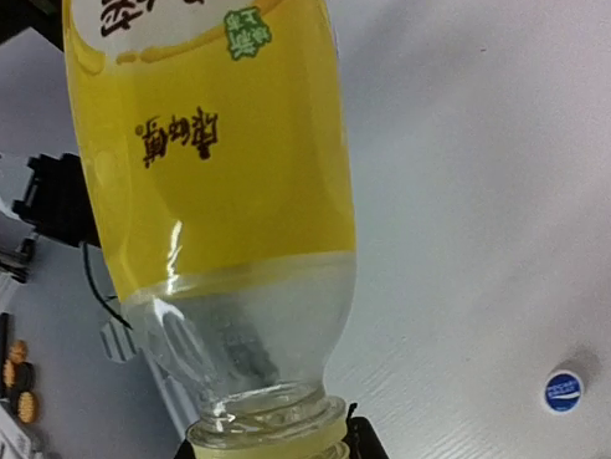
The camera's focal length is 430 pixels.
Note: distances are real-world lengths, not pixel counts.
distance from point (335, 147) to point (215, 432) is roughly 5.8 centimetres
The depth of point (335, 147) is 7.9 centimetres.
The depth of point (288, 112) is 7.0 centimetres.
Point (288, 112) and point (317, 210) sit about 1.7 centimetres from each other.
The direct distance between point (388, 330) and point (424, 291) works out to 4.0 centimetres.
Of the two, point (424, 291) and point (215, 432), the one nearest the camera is point (215, 432).
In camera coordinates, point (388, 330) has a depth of 31.6 centimetres.
